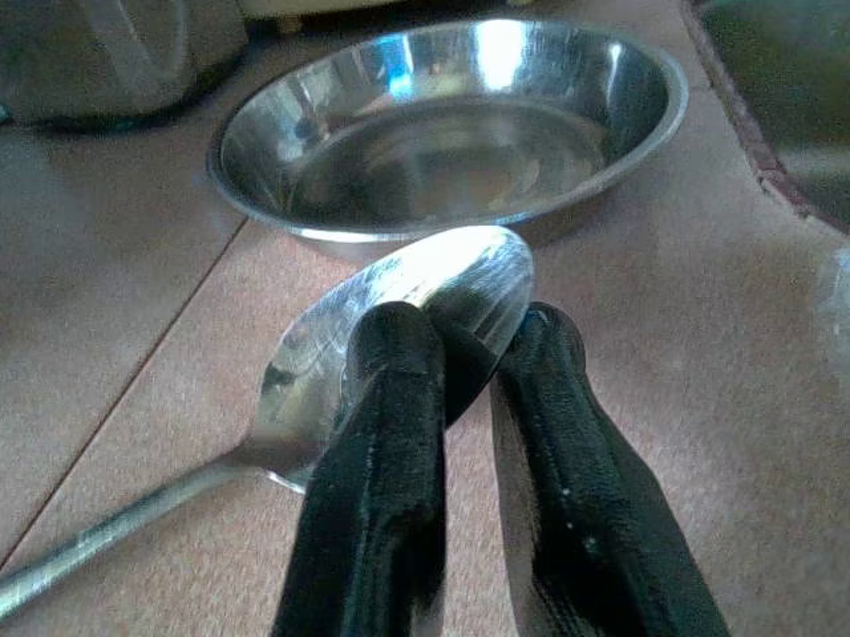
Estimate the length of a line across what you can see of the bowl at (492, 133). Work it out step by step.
Real size ≈ 15.2 cm
Opposite edges: (208, 161), (683, 115)
Size in pixels = √((683 - 208)² + (161 - 115)²) = 477 px
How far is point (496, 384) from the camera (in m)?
0.084
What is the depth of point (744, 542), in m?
0.104
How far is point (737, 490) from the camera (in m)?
0.111
